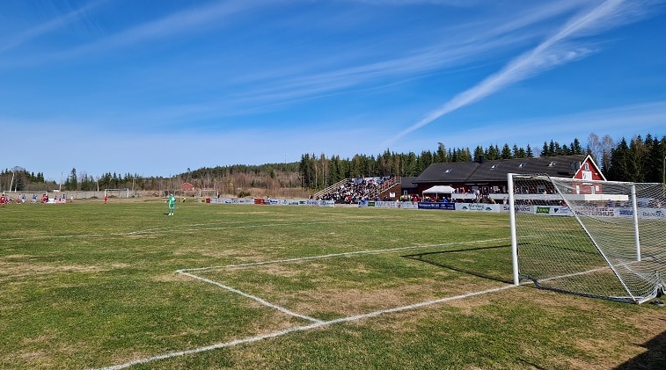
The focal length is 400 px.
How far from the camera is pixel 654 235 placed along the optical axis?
61.2 feet

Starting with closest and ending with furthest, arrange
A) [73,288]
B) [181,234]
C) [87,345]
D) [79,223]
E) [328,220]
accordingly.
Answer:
[87,345] < [73,288] < [181,234] < [79,223] < [328,220]

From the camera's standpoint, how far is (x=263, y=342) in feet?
18.0

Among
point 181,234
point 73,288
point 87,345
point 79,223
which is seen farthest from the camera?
point 79,223

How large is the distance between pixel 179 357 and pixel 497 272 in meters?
8.59

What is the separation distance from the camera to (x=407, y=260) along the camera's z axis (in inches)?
483

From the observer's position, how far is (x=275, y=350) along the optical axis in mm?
5203

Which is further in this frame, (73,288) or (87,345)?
(73,288)

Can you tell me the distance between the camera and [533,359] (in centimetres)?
500

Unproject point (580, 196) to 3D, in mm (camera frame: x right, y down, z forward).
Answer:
(6671, 314, 10762)

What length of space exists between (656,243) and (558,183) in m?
11.1

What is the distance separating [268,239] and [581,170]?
4887 cm

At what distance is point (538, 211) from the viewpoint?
121 feet

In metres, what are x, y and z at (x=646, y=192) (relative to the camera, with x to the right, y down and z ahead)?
(10.42, 0.24, 13.29)

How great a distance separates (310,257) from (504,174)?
5106 cm

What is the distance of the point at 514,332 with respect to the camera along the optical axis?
595 centimetres

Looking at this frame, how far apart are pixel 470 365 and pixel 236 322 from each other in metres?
3.56

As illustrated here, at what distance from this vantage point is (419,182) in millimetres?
66848

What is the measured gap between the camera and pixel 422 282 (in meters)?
9.34

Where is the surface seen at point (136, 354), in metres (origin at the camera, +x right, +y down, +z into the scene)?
(-2.48, 2.15, 4.96)

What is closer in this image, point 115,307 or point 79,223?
point 115,307

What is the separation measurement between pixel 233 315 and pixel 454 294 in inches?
176
